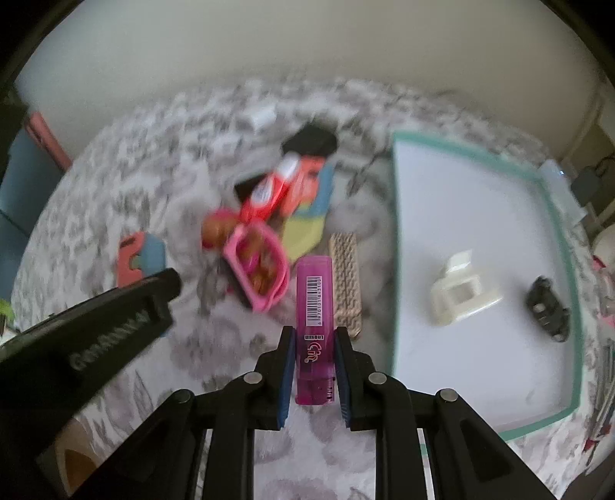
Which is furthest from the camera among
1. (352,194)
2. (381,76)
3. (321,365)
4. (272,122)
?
(381,76)

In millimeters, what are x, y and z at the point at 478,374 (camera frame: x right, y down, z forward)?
(135, 84, 143)

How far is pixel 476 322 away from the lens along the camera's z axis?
159 millimetres

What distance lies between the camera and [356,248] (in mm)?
197

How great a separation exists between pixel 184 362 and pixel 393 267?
0.193 metres

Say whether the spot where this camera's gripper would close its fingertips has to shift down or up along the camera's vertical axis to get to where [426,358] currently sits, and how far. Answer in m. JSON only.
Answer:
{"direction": "down", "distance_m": 0.029}

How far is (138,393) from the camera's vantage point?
0.155 metres

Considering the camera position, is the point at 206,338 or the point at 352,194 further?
the point at 352,194

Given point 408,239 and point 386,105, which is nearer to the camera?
point 408,239

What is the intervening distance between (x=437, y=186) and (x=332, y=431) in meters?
0.246

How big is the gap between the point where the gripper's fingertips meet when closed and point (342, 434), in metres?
0.085

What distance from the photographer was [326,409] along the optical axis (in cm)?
14.9

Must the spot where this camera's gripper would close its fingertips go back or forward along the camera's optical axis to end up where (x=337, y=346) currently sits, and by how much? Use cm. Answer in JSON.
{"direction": "back", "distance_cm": 2.4}

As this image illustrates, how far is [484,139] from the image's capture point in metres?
0.253

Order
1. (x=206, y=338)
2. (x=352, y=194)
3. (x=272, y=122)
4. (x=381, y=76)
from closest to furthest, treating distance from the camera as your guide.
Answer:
(x=206, y=338) → (x=352, y=194) → (x=272, y=122) → (x=381, y=76)

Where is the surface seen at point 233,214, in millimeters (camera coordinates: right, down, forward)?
(-63, -46, 182)

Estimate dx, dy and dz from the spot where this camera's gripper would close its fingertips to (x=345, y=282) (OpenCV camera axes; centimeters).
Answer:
(2.4, -2.8, 4.4)

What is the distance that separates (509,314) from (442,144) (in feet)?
0.631

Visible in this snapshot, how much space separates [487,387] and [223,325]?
0.742 feet

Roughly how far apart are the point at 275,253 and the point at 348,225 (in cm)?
7.0

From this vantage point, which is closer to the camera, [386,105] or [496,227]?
[496,227]

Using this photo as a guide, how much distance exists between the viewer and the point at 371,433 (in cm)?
13.9

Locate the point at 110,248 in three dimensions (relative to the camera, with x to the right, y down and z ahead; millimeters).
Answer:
(-260, -30, 223)

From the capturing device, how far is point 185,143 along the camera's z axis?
28.8cm

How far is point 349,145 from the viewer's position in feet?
0.817

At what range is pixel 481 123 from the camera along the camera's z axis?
273 mm

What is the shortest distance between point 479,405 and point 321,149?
28.2 cm
